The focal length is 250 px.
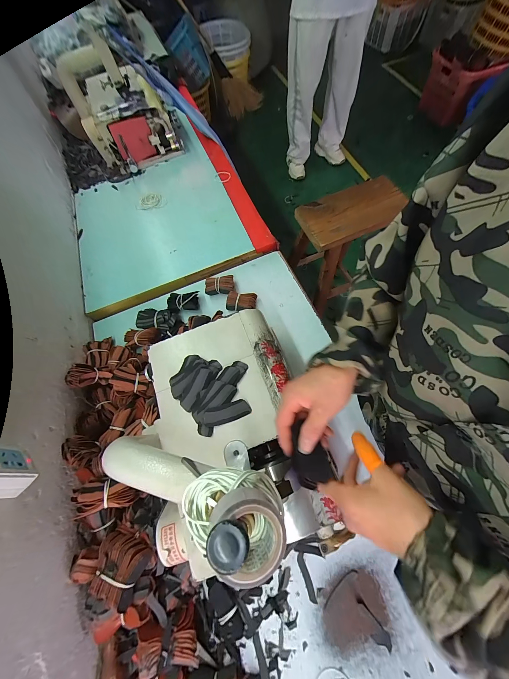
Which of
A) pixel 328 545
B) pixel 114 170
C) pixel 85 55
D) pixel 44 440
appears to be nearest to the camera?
pixel 328 545

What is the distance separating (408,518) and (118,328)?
69.7 cm

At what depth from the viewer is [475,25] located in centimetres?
146.8

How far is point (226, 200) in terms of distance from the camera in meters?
0.758

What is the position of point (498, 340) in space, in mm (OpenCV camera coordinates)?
(184, 1, 187)

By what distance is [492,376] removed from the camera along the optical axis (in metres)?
0.194

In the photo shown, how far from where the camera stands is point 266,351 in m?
0.416

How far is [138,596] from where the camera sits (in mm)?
351

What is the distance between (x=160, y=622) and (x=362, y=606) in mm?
302

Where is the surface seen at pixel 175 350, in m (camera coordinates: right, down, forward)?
(-0.138, 0.020, 0.436)

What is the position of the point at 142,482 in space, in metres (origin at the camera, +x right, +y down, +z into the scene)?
(-0.115, 0.146, 0.254)

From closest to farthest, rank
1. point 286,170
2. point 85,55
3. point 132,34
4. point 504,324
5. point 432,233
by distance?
point 504,324 → point 432,233 → point 85,55 → point 132,34 → point 286,170

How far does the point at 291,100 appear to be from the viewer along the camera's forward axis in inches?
59.18

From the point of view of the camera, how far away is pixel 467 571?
0.185 metres

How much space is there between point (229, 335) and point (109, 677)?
49.1cm

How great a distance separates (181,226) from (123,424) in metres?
0.547

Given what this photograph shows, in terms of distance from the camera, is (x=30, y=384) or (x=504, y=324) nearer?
(x=504, y=324)

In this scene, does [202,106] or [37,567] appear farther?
[202,106]

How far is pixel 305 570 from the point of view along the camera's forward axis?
411mm

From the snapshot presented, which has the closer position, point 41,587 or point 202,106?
point 41,587

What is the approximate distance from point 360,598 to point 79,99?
1.386 metres

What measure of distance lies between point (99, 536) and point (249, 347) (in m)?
0.376

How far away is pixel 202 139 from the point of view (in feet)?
2.914
